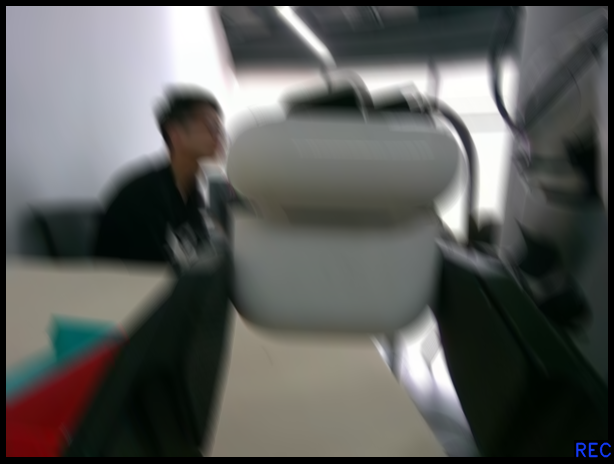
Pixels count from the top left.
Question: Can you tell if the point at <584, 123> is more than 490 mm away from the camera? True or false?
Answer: false

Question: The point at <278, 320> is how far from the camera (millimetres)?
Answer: 89 mm

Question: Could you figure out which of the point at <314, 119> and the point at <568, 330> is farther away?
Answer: the point at <568, 330>

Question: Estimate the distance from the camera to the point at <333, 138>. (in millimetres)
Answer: 77 mm

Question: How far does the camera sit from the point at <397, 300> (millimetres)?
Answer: 85 mm

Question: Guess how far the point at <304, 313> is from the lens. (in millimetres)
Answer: 88 mm

